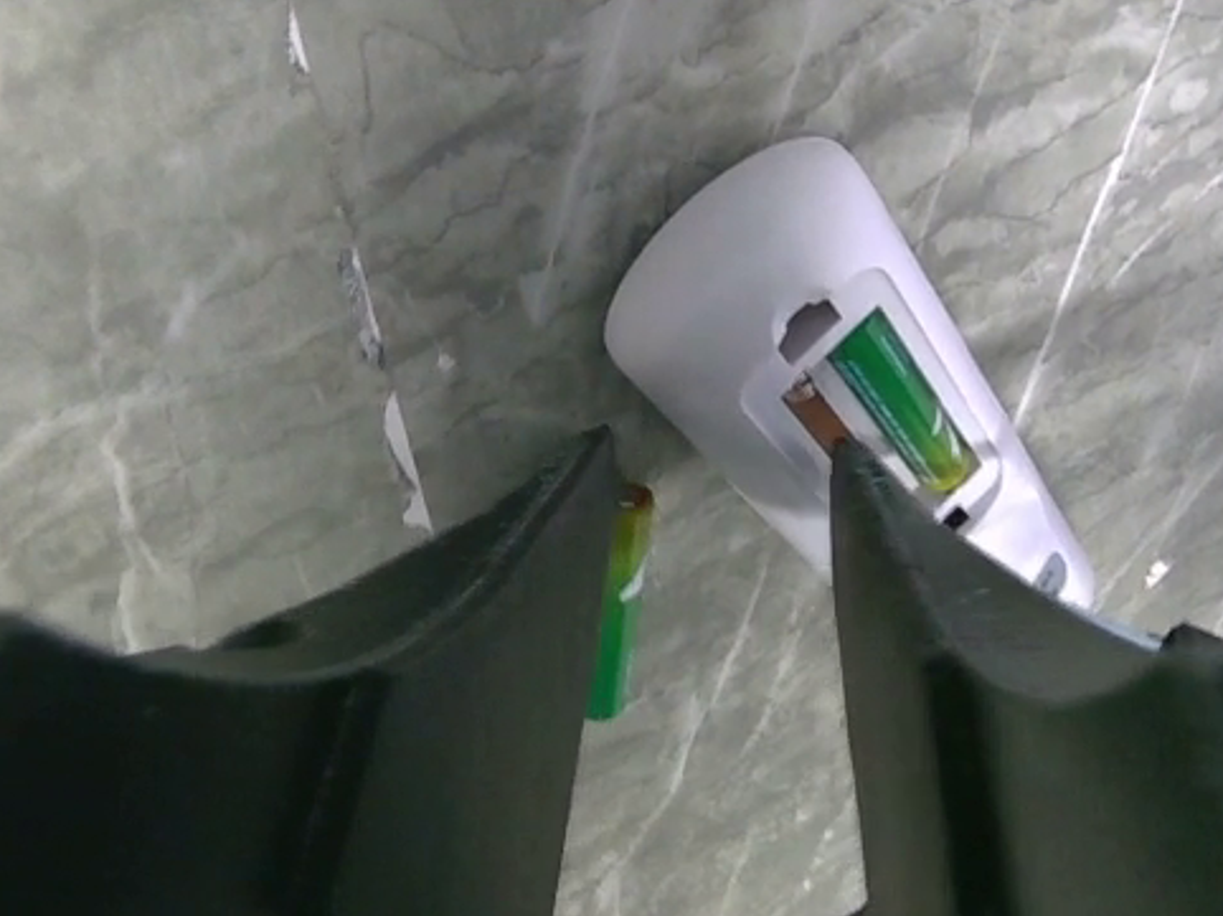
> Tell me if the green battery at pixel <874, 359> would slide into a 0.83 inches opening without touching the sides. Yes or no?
yes
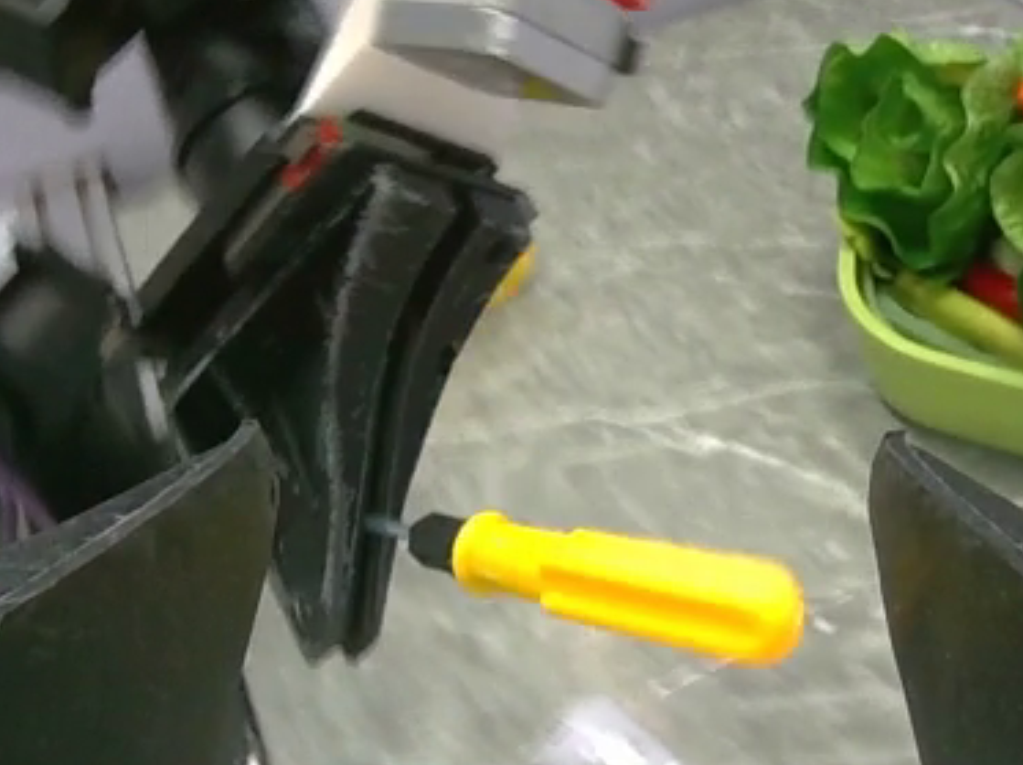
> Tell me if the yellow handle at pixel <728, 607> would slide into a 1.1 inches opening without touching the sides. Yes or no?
yes
